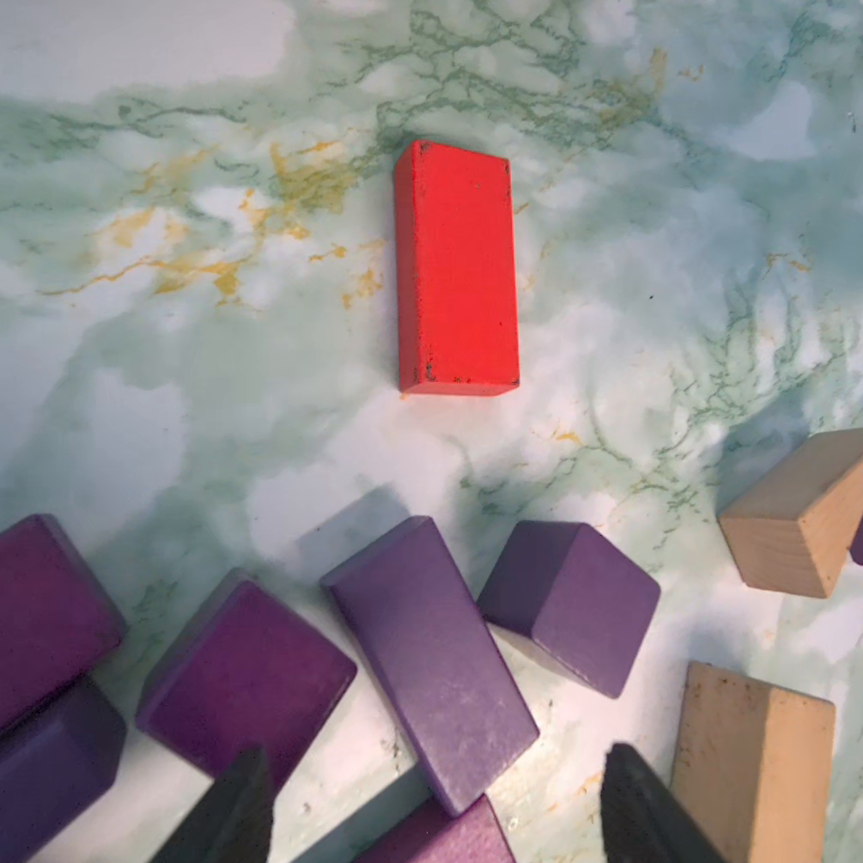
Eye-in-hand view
Question: A person faces the camera. To push the purple bar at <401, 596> toward the brick at <567, 592>, which way should they slide it, their right or left?
Answer: left

Question: If you slide a sheet of paper down over the printed photo from its top edge, which of the red block at <452, 188> or the brick at <567, 592> gets hidden first?
Answer: the red block

Question: If I tell a helper to swap the purple bar with the brick at <567, 592>, in which direction would they carry the purple bar across the image, right or left?
Answer: right

Question: In top-left-origin pixel coordinates, would checking whether the y of the purple bar is below the y of the red block at <452, 188> numerically return true?
Answer: no

